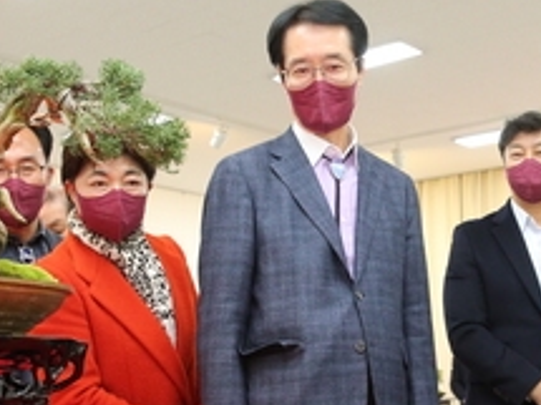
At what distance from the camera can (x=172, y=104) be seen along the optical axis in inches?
343

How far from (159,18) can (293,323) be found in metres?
4.83

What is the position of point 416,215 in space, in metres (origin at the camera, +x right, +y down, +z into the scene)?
(0.34, 0.03, 2.40)

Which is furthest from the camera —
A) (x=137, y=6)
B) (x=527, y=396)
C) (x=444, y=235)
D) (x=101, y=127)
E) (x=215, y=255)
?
(x=444, y=235)

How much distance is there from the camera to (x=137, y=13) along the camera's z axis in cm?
662

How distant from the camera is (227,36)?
23.0 feet

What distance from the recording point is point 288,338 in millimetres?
2126

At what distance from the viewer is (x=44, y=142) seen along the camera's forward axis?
6.93ft

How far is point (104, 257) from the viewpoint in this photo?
229 centimetres

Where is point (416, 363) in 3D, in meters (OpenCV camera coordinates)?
(0.32, 0.35, 2.22)

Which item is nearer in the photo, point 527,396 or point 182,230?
point 527,396

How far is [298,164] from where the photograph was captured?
7.50ft

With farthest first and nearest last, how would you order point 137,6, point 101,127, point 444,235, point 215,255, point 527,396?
1. point 444,235
2. point 137,6
3. point 527,396
4. point 215,255
5. point 101,127

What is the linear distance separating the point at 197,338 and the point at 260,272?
0.19m

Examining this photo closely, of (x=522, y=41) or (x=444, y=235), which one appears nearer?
(x=522, y=41)

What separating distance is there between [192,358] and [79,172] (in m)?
0.47

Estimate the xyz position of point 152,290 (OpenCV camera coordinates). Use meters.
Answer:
(-0.25, 0.19, 2.32)

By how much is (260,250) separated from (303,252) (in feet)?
0.31

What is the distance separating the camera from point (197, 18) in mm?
6698

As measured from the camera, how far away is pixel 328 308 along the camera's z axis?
2156 millimetres

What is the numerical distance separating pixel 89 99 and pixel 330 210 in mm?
853

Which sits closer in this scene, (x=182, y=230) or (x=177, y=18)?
(x=177, y=18)

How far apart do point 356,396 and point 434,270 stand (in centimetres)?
970
